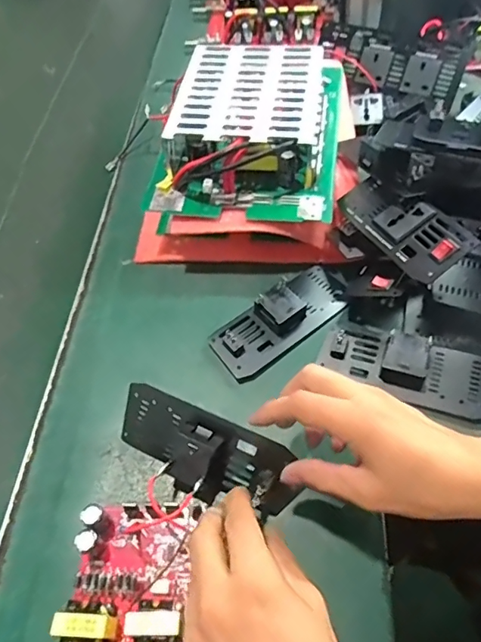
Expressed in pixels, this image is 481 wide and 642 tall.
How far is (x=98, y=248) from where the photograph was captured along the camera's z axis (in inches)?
20.66

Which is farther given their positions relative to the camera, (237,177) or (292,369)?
(237,177)

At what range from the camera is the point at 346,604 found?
33.0 centimetres

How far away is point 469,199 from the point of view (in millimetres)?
425

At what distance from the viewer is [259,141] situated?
1.411ft

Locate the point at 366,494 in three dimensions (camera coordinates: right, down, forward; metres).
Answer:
(0.076, 0.105, 0.289)

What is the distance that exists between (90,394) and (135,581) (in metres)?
0.15

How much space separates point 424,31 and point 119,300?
542 mm

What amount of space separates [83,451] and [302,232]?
0.28 metres

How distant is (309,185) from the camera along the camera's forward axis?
1.503 ft

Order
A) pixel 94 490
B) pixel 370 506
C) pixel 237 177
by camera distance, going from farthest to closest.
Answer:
pixel 237 177 > pixel 94 490 > pixel 370 506

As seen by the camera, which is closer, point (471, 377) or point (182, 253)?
point (471, 377)

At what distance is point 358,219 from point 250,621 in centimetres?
34.1

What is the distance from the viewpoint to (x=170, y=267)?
1.643 ft

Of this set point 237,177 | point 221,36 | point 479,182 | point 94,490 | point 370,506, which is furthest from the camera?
point 221,36

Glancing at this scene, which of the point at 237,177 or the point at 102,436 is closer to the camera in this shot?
the point at 102,436

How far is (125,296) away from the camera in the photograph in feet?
1.60

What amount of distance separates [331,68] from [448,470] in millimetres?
476

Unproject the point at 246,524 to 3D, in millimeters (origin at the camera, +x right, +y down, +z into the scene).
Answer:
(4, 121, 285)

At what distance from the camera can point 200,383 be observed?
42.2cm

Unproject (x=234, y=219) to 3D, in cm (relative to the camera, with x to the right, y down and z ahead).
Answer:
(-0.5, -9.6, 45.4)

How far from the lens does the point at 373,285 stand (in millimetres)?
418

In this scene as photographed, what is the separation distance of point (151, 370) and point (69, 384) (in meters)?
0.07
